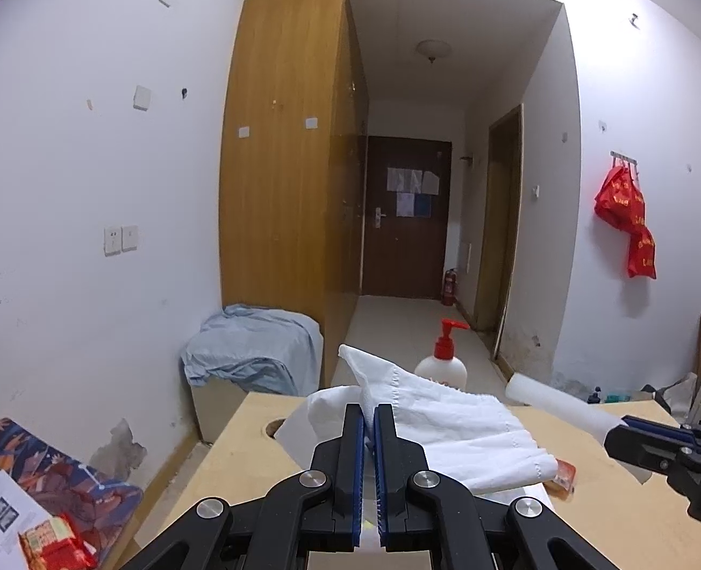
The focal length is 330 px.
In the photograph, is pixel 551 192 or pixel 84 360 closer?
pixel 84 360

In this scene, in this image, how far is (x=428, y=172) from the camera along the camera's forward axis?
3.901 meters

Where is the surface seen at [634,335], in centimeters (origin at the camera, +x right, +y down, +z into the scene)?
(170.6, 23.9, 143.1)

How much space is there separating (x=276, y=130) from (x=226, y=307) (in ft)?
3.258

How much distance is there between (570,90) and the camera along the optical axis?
4.267 ft

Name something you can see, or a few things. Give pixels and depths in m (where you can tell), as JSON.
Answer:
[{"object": "worktop", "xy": [236, 460], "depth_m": 0.408}, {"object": "foam roll", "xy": [553, 399], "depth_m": 0.148}, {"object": "patterned cover", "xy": [64, 469]}]

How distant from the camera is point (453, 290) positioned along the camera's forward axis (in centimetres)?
397.1

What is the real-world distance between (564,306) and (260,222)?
1654mm

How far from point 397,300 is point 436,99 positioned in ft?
8.566

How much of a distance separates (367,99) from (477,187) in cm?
157.6

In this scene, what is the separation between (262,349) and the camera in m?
1.358

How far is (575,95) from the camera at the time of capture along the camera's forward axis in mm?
1260

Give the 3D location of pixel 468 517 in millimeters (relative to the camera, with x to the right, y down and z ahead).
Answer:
(26, 51, 57)

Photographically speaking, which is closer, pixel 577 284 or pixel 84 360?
pixel 84 360

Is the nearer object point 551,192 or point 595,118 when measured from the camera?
point 595,118

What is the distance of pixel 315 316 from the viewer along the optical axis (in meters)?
1.737

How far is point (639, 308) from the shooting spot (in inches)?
54.96

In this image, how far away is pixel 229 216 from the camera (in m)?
1.667
